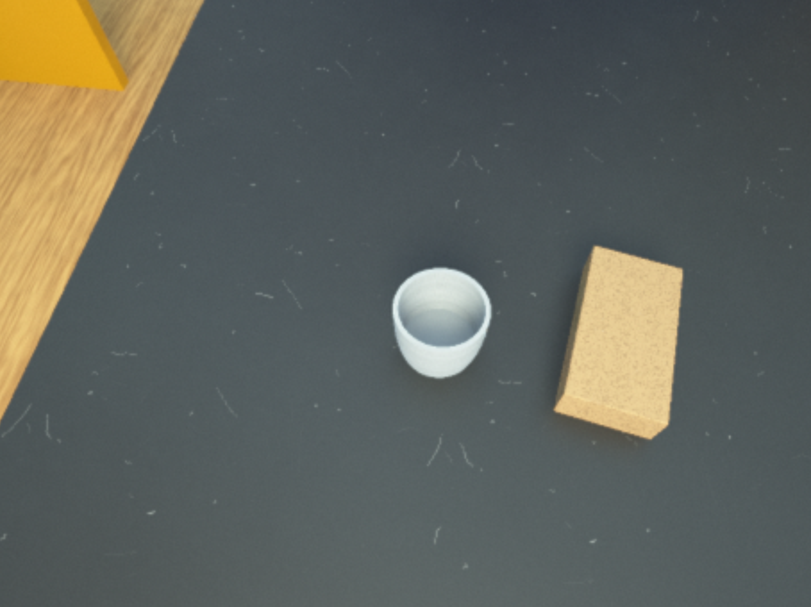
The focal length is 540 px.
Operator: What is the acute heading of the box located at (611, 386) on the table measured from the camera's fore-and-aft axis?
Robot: 19 deg
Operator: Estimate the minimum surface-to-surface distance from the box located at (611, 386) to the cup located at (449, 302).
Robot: 6.5cm
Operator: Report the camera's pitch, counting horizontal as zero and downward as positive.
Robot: 57 deg
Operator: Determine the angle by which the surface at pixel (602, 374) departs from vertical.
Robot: 90 deg
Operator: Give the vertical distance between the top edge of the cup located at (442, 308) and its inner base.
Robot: 4.5cm
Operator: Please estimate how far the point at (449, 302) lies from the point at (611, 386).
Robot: 13.9cm
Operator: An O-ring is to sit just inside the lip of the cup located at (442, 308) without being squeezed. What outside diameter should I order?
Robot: 6.3cm
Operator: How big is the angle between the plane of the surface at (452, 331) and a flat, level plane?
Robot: 0 deg
